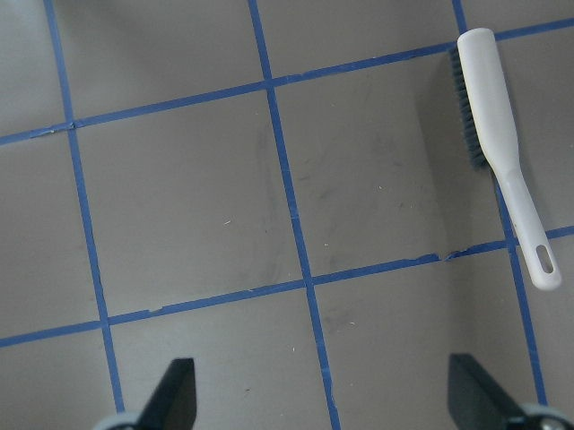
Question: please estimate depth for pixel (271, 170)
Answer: approximately 48.8 centimetres

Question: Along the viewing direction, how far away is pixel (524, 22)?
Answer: approximately 48.3 centimetres

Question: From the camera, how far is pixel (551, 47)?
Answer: approximately 48.2 centimetres

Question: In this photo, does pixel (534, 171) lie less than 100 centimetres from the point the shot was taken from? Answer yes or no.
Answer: yes

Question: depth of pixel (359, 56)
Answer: approximately 48.8 centimetres

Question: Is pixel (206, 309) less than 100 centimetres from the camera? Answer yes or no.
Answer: yes

